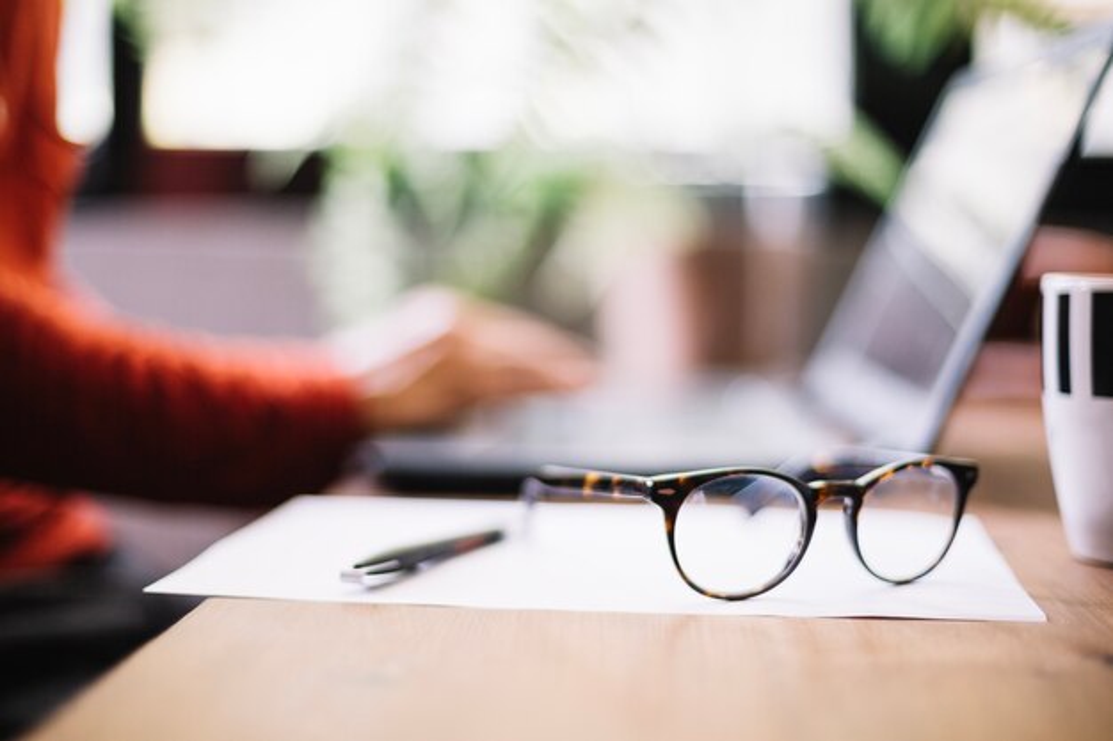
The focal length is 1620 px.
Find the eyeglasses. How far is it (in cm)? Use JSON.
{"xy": [784, 514], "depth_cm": 63.2}
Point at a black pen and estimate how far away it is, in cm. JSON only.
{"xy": [418, 555], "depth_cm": 63.0}
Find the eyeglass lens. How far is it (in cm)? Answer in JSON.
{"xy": [738, 532], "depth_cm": 68.4}
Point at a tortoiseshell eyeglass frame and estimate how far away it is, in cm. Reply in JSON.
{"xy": [802, 484], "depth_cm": 62.5}
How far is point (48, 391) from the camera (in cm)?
87.6
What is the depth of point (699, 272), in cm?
125.9
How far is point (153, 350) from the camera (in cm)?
90.2
